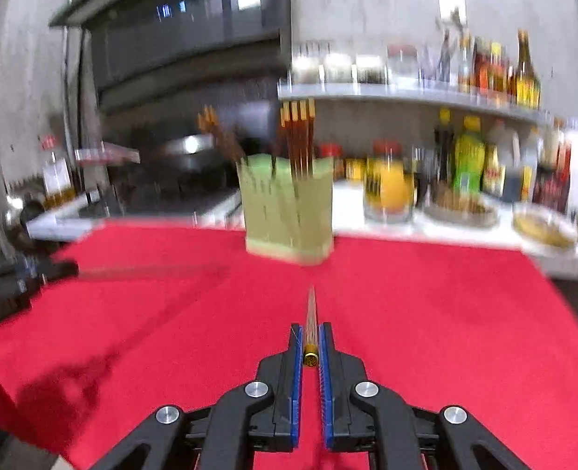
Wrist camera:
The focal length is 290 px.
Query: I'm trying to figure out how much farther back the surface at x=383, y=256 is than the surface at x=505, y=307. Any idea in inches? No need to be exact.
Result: about 6 inches
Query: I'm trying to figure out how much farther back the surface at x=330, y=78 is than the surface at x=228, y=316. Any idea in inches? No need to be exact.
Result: about 16 inches
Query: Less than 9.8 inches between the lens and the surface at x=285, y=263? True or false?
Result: false
